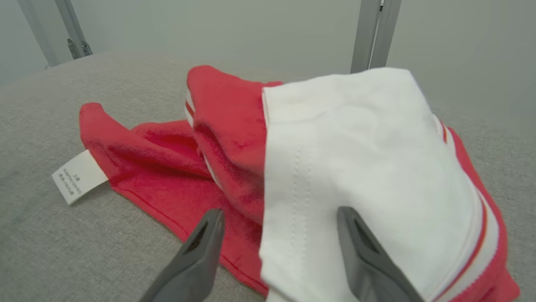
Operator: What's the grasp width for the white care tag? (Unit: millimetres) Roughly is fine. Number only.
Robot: 31
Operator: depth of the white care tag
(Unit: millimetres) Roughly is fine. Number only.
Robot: 195
